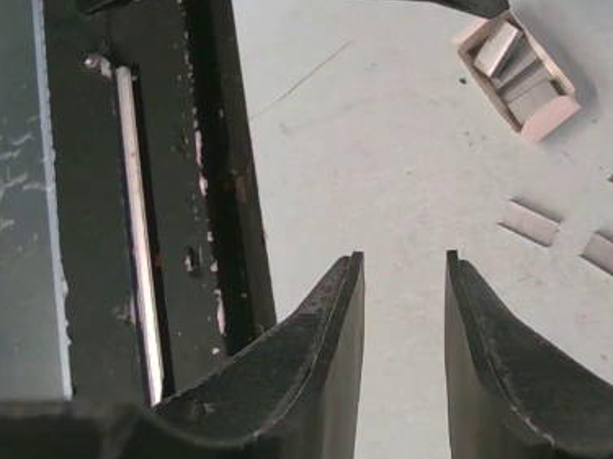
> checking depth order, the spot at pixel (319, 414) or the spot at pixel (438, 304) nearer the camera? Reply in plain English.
Pretty sure it's the spot at pixel (319, 414).
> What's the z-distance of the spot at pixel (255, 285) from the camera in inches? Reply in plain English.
Looks like 16.2 in.
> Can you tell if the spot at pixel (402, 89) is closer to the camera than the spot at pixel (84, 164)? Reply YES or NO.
YES
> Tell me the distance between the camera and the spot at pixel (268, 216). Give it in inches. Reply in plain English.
It's about 15.7 in away.
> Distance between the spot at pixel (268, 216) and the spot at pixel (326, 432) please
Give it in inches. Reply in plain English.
Close to 12.5 in.
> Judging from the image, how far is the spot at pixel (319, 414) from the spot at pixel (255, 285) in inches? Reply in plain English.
It's about 13.1 in.
